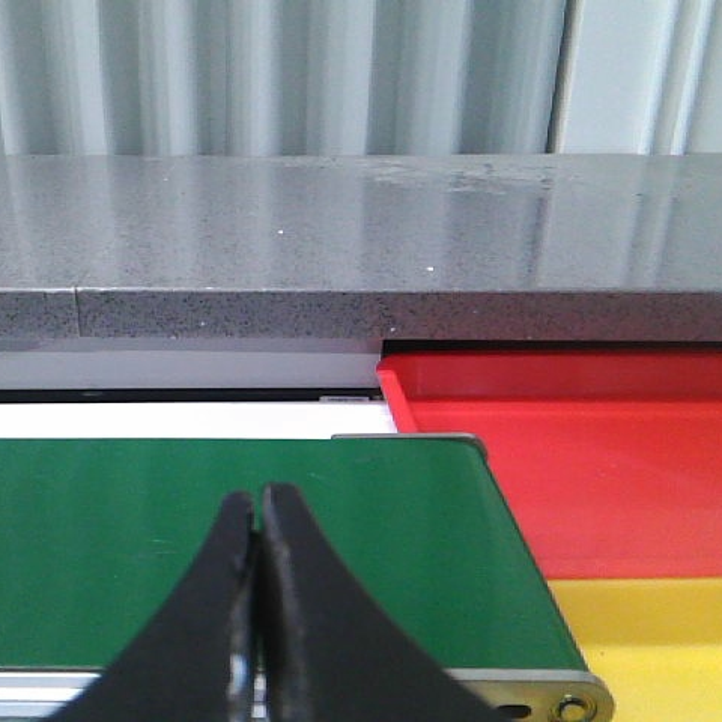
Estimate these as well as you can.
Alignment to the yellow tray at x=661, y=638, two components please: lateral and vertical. It needs 18.0 cm right and 16.9 cm down.
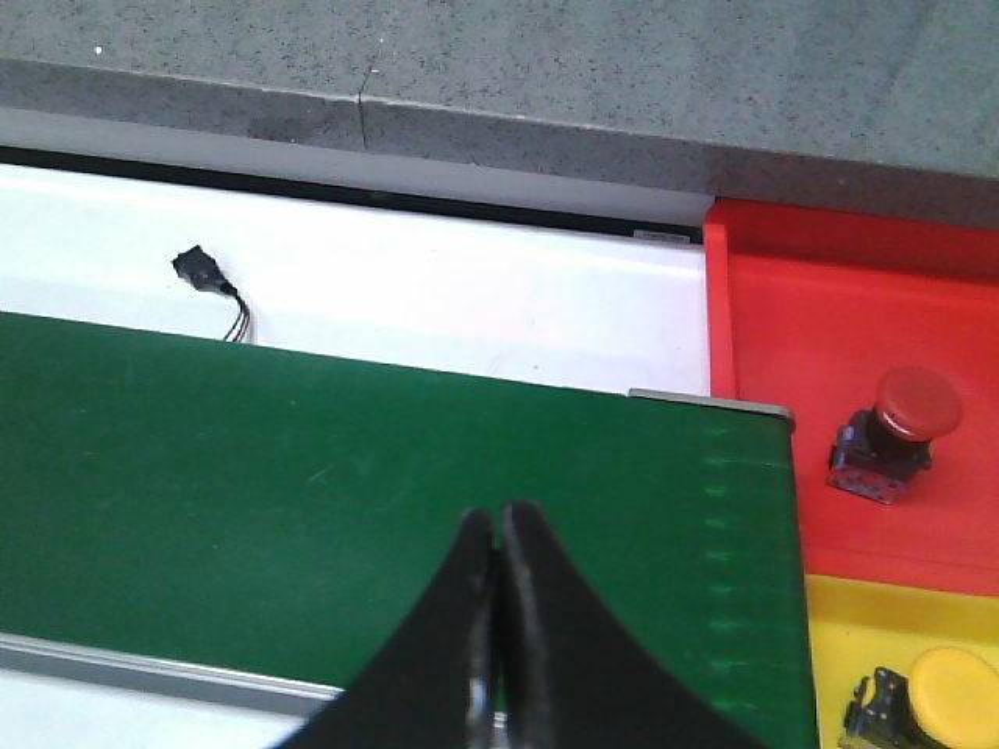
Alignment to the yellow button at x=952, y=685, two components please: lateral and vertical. It needs 16.6 cm right and 14.2 cm down.
